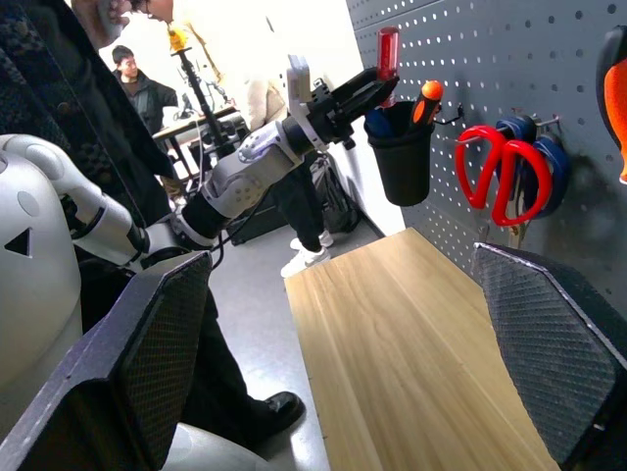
Q: What distance separates the spot at pixel column 87, row 247 from the camera? Reply in plain English.
A: It's about 0.417 m away.
Q: Calculate the distance from the spot at pixel column 59, row 174 to the spot at pixel column 348, row 94. Reply in plain English.
A: They're about 0.291 m apart.
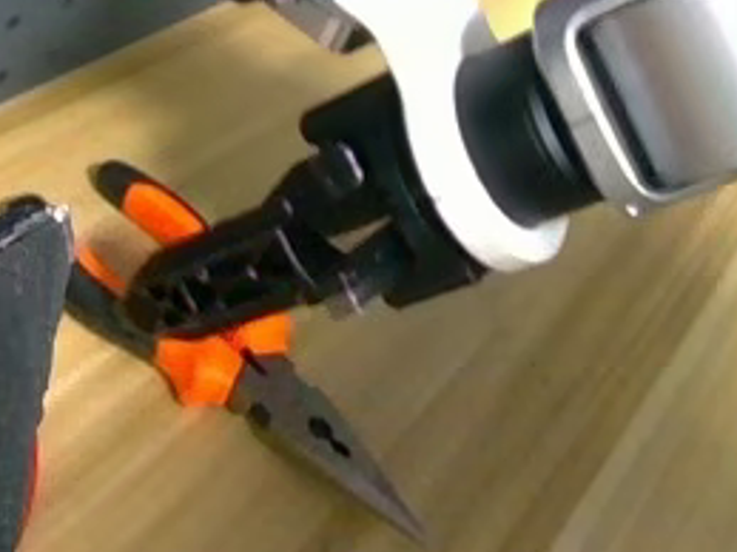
Q: What distance separates the spot at pixel column 103, row 277 from the camera? Reply in plain English.
A: It's about 0.348 m away.
Q: Calculate the distance from the spot at pixel column 103, row 277 to the spot at pixel column 695, row 320. Reply in plain English.
A: They're about 0.230 m apart.
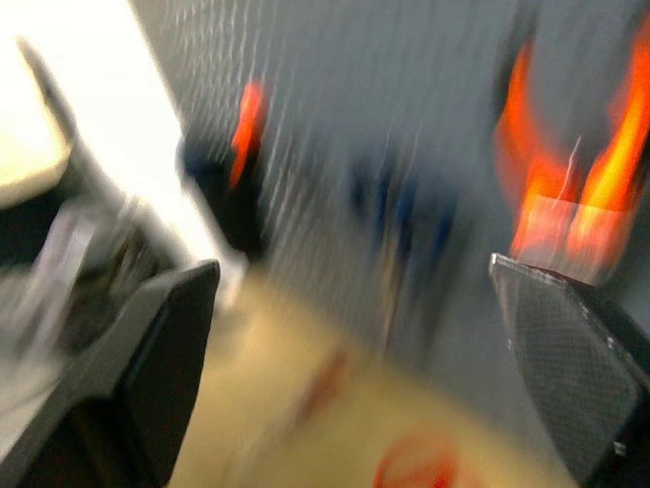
Q: What distance separates the spot at pixel column 610, row 349 from the camera? Reply in plain English.
A: It's about 0.064 m away.
Q: Calculate the distance from the spot at pixel column 567, row 465 to the spot at pixel column 609, row 344. Reply in plain English.
A: They're about 0.027 m apart.
